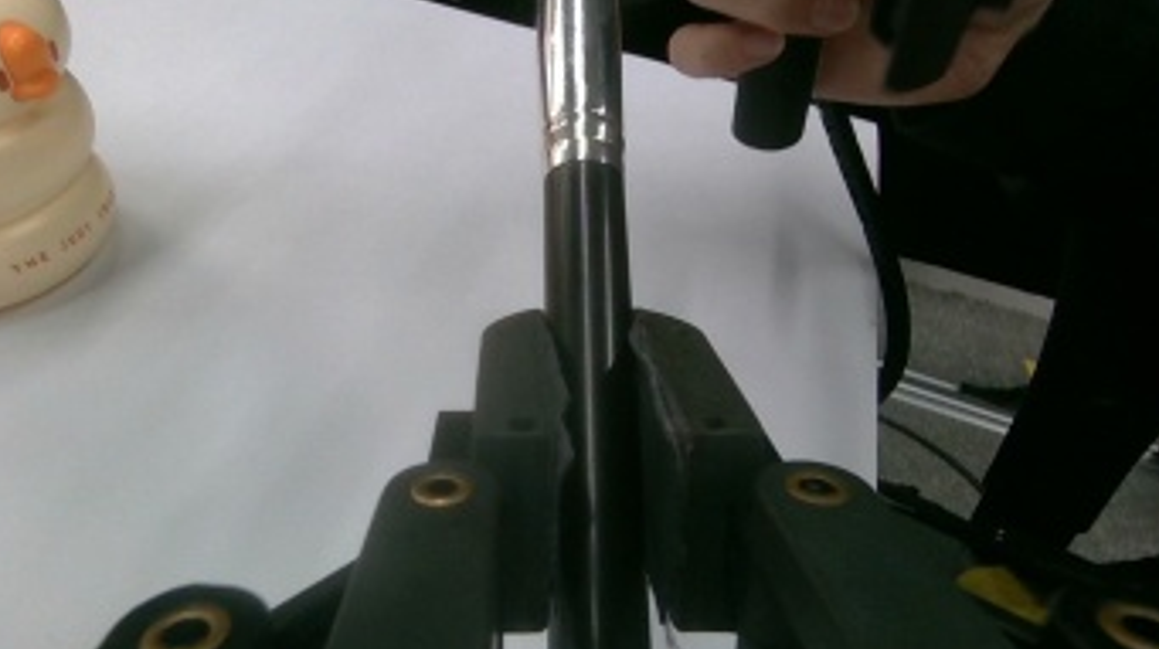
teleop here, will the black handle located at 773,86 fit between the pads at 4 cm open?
yes
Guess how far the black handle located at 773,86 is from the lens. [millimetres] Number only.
239
